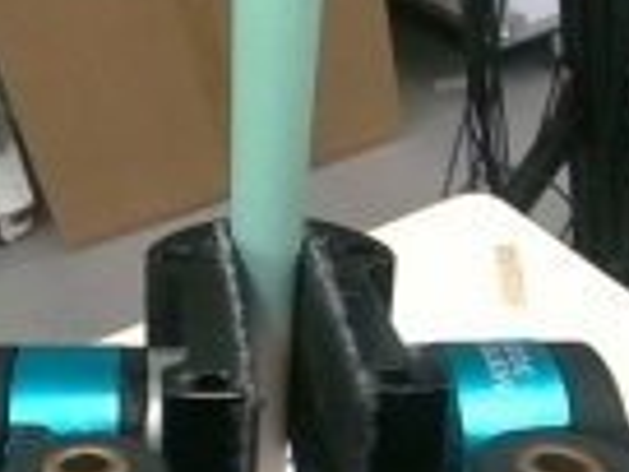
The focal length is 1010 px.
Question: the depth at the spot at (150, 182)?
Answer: Somewhere near 192.8 cm.

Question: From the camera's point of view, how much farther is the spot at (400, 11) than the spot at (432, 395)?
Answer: About 241.5 cm further away.

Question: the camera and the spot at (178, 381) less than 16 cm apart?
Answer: yes

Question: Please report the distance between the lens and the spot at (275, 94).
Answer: 8.9 cm from the camera.

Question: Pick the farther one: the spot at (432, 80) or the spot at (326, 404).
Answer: The more distant is the spot at (432, 80).

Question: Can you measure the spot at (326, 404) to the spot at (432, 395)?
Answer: The distance is about 1.3 cm.

